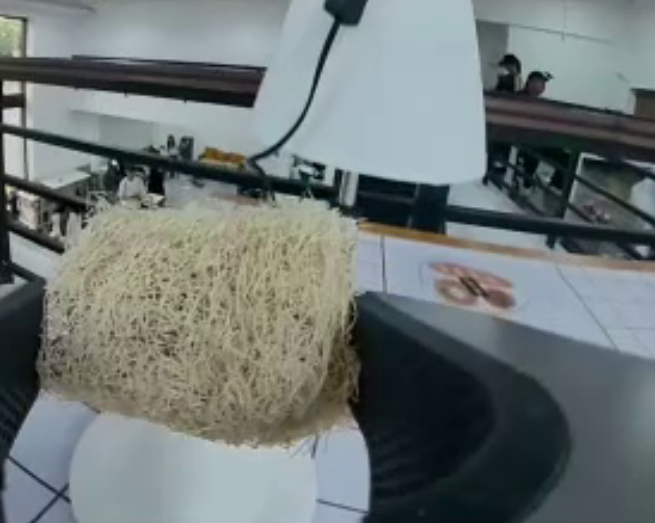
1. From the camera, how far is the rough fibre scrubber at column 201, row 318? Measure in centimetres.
8.2
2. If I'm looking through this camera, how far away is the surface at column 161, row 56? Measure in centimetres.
520.9
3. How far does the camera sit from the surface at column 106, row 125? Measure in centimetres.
543.9
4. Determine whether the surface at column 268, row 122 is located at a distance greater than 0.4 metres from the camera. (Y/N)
N
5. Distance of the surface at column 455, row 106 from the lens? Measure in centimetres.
24.5
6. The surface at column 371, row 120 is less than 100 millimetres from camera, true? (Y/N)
N
